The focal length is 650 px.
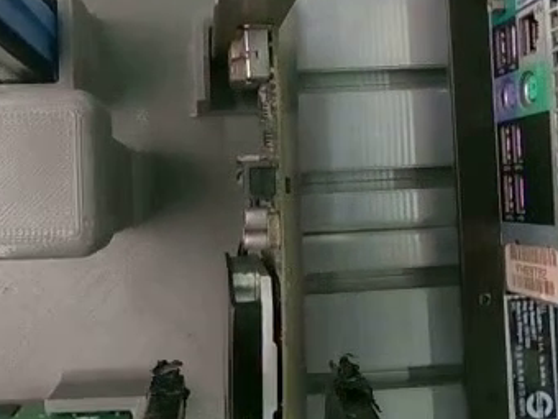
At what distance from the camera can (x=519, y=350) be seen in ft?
0.828

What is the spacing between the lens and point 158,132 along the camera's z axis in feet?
0.819

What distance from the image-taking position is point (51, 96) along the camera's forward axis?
0.108 metres

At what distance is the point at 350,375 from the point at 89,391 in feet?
0.404

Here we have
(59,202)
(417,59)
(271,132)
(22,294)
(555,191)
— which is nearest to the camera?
(59,202)

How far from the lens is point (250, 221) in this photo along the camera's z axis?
18.5 centimetres

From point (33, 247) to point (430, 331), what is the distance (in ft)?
0.641

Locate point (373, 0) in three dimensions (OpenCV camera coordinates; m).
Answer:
(0.038, -0.084, 0.263)

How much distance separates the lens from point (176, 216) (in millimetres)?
251

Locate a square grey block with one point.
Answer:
[13,171]

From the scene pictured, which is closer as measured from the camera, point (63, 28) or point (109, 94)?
point (63, 28)

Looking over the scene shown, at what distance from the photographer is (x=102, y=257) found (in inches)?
9.75

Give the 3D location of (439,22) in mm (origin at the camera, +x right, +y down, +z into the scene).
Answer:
(65, -76, 266)

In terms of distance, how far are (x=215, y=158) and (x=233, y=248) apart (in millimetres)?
36

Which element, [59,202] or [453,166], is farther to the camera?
[453,166]

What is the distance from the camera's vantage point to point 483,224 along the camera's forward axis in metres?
0.250

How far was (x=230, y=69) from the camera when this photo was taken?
0.640 ft

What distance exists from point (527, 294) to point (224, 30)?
142 mm
